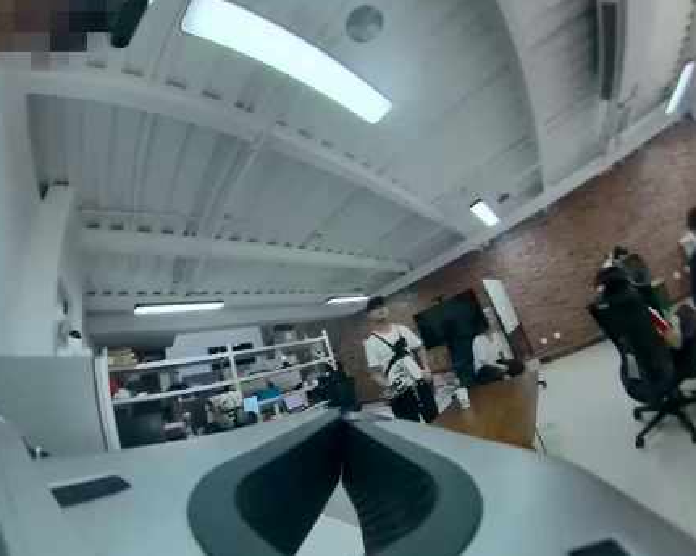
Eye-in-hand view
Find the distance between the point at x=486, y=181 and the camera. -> 3120 mm
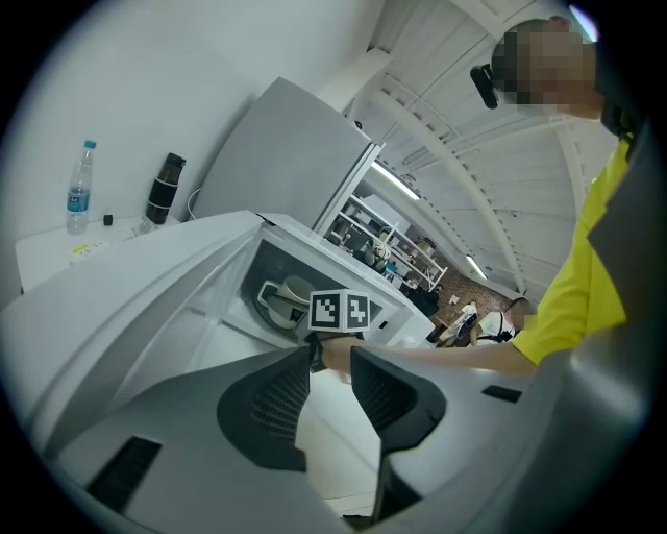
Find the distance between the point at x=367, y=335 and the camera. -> 345 mm
